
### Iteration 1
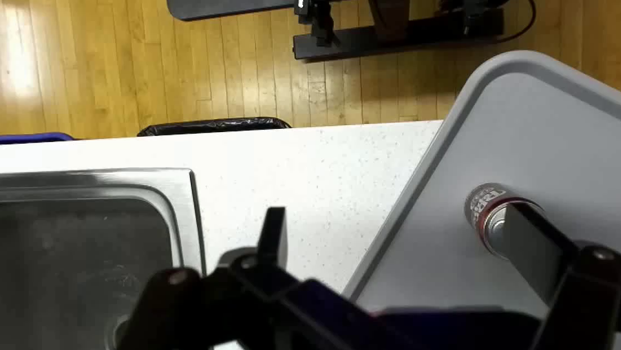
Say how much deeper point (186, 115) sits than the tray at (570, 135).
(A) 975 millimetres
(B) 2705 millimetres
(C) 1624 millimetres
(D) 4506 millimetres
(A)
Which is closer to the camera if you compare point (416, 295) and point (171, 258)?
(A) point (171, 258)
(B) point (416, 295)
(B)
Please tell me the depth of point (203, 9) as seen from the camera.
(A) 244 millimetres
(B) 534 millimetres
(B)

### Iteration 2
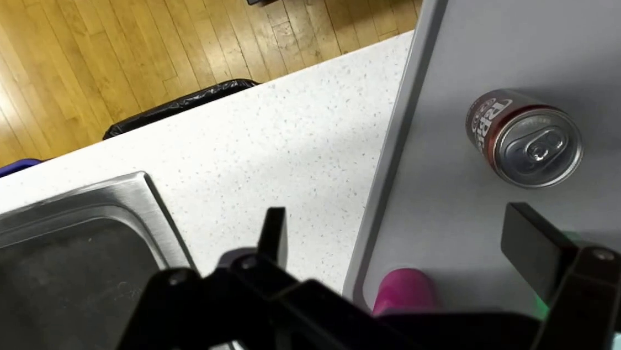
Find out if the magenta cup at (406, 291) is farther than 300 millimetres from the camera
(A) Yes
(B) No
(A)
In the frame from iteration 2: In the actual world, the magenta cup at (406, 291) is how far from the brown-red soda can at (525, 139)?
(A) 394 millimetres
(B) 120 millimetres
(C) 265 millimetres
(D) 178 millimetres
(D)
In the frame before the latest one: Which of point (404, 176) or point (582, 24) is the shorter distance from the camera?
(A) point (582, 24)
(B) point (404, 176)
(B)

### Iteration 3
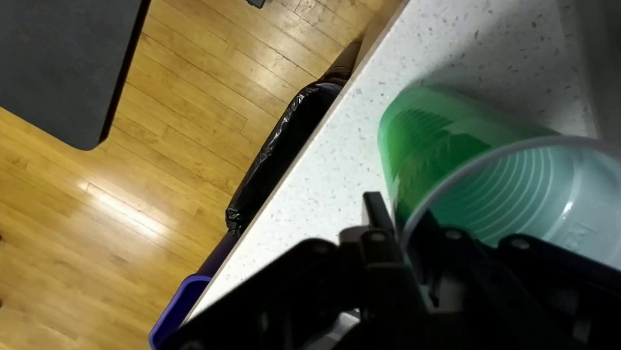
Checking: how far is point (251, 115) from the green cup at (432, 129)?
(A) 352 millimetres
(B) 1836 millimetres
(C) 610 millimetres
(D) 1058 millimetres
(D)
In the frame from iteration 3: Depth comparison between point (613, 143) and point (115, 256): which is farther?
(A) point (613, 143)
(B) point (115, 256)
(B)
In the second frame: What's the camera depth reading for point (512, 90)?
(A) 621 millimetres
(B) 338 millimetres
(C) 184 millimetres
(B)
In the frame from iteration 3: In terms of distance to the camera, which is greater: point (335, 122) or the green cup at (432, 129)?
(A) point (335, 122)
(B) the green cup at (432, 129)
(A)
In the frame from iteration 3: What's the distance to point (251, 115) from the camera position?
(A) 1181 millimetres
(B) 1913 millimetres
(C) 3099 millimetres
(A)
